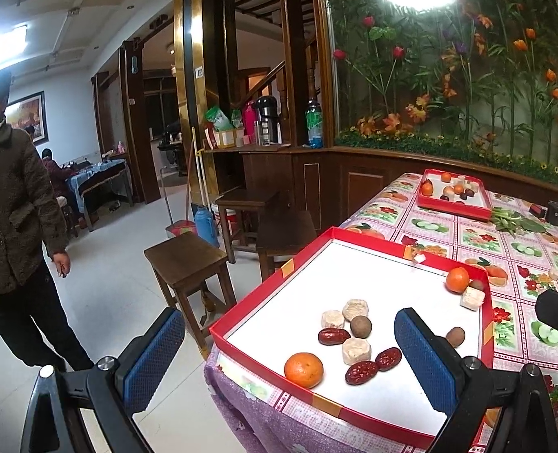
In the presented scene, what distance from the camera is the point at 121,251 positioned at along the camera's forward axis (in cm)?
201.0

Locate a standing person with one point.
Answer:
(11, 213)

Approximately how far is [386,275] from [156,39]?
4409 mm

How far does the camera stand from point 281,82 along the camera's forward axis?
1.685 metres

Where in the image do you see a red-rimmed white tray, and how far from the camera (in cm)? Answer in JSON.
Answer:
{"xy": [252, 299], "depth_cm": 26.5}

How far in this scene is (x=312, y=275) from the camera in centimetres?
32.7

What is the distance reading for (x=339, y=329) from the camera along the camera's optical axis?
0.218 m

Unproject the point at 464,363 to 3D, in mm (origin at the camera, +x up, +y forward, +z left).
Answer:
(-44, 57, -60)

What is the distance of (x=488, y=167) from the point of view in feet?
3.332

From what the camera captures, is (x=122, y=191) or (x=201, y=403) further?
(x=122, y=191)

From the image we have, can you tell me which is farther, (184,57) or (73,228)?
(73,228)

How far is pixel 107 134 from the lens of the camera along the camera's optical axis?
3.491 meters

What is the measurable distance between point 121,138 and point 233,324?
4296 millimetres

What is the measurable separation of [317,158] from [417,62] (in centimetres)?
87.9

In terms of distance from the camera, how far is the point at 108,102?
326.2cm

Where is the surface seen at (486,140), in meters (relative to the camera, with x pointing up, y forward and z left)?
(0.505, 1.002, -1.165)

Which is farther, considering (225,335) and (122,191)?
(122,191)

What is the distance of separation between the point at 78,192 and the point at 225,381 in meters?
3.253

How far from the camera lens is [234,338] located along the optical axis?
240 millimetres
